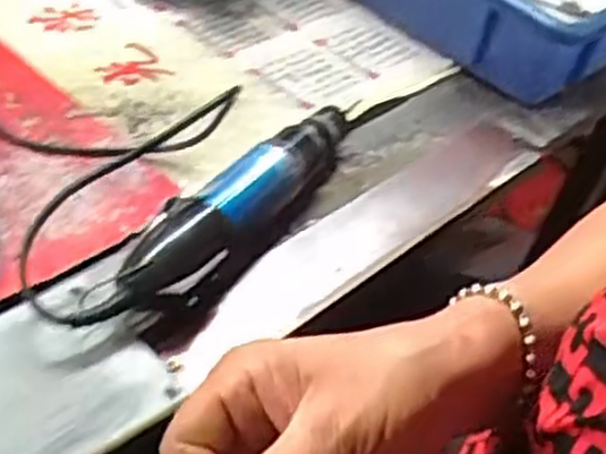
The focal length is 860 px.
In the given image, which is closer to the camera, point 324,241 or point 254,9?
point 324,241

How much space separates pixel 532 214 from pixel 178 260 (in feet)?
1.719

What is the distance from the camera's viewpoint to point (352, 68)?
2.153 ft

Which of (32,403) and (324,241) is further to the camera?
(324,241)

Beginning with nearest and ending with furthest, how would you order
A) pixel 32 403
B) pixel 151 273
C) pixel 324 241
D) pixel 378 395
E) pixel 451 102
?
pixel 378 395, pixel 32 403, pixel 151 273, pixel 324 241, pixel 451 102

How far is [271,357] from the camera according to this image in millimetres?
332

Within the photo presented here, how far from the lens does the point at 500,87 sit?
2.164 ft

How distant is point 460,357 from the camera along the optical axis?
1.116 ft

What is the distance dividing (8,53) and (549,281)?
1.324 feet

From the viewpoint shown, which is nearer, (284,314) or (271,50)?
(284,314)

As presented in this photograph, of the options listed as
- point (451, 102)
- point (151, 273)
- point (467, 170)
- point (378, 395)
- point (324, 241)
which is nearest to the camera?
point (378, 395)

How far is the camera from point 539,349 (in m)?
0.370

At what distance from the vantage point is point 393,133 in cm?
60.1

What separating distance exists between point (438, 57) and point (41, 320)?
1.289 ft

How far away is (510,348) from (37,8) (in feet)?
1.508

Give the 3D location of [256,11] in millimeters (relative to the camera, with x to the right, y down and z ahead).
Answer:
(-37, -171, 686)

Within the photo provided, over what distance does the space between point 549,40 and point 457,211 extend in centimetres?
15.2

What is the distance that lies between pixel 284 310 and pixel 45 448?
14.9 cm

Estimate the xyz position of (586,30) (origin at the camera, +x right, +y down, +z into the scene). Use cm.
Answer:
(19.1, -13.5, 62.0)

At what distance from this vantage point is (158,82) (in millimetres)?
602

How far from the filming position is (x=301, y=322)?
0.465 metres

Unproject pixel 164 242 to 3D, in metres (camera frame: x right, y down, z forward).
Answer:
(-0.071, 0.008, 0.439)

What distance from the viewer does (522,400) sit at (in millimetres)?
378
